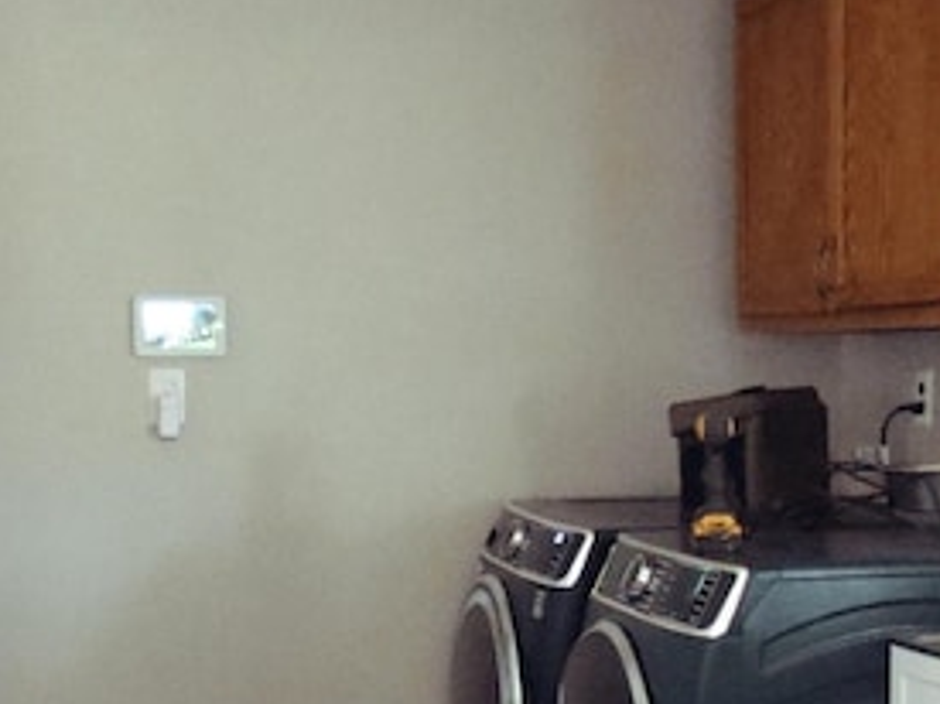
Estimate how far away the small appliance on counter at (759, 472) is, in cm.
364.5
